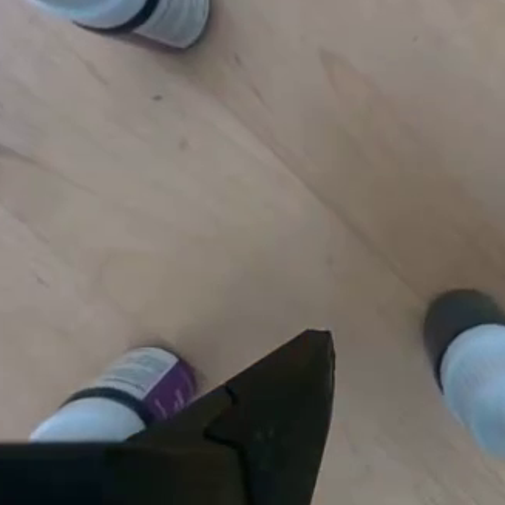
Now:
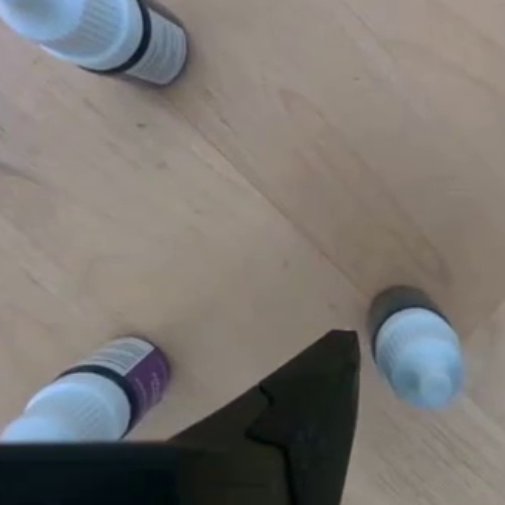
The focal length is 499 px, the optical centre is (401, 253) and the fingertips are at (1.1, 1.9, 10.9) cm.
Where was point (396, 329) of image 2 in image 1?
[469, 353]
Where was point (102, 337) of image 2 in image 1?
[121, 345]
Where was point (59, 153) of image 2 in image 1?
[63, 132]
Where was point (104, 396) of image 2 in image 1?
[118, 426]
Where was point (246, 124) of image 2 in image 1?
[280, 96]
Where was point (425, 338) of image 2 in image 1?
out of view
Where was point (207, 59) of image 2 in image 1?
[234, 17]
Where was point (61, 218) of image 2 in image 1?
[67, 207]
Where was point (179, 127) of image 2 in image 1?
[202, 100]
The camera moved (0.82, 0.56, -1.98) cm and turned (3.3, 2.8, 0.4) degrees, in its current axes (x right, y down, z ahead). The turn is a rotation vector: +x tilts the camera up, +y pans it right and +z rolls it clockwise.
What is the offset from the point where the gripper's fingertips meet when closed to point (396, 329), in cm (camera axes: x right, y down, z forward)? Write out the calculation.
Same point in image 1: (469, 353)
Lens distortion: small
With the camera's turn undone = (469, 353) rotated by (-3.3, -2.8, -0.4) degrees = (446, 382)
Parallax in y = 382 − 329 = 53 px
Pixels from centre = 382 − 253 = 129 px
Depth = (focal length × move down − pixels from centre × move ahead) / parallax = (499 × 0.56 − 129 × (-1.98)) / 53 = (279.44 − (-255.42)) / 53 = 534.86 / 53 = 10.1 cm
Right of the camera = (x − centre x) × depth / focal length = (396 − 401) × 10.1 / 499 = -0.1 cm
Down from the camera = (y − centre y) × depth / focal length = (329 − 253) × 10.1 / 499 = 1.5 cm
Offset = (right, down, depth) − fingertips = (-0.1, 1.5, 10.1) − (1.1, 1.9, 10.9) = (-1.2, -0.4, -0.8) cm
Between the fingers? yes
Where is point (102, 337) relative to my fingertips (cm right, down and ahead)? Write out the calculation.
Same point in image 1: (121, 345)
Lens distortion: small
With the camera's turn undone = (121, 345) rotated by (-3.3, -2.8, -0.4) degrees = (85, 380)
Parallax in y = 380 − 337 = 43 px
Pixels from centre = 380 − 253 = 127 px
Depth = (focal length × move down − pixels from centre × move ahead) / parallax = (499 × 0.56 − 127 × (-1.98)) / 43 = (279.44 − (-251.46)) / 43 = 530.9 / 43 = 12.3 cm
Right of the camera = (x − centre x) × depth / focal length = (102 − 401) × 12.3 / 499 = -7.4 cm
Down from the camera = (y − centre y) × depth / focal length = (337 − 253) × 12.3 / 499 = 2.1 cm
Offset = (right, down, depth) − fingertips = (-7.4, 2.1, 12.3) − (1.1, 1.9, 10.9) = (-8.5, 0.2, 1.4) cm
Between the fingers? no
